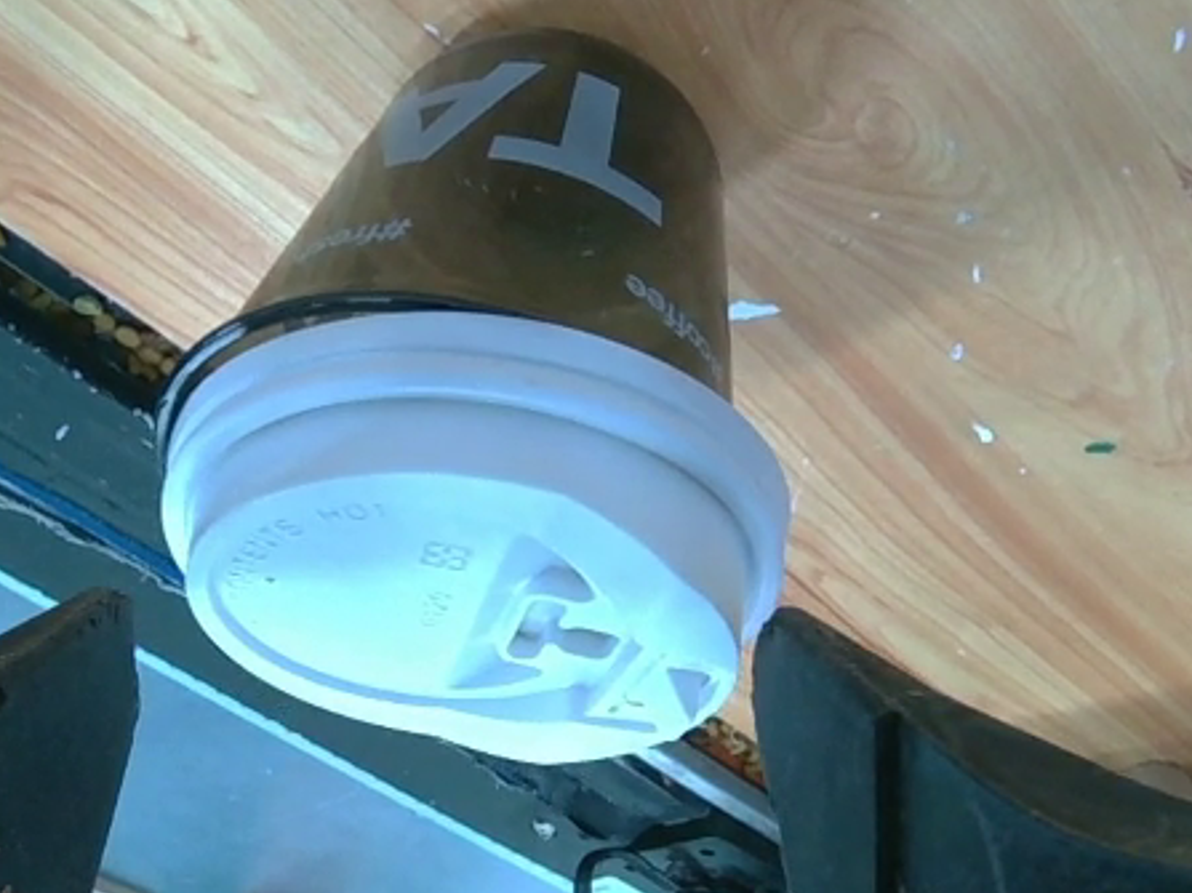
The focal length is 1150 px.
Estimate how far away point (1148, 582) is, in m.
0.285
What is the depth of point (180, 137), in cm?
24.2
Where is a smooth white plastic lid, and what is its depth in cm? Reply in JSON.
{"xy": [478, 505], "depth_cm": 13.8}
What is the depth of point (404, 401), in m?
0.134
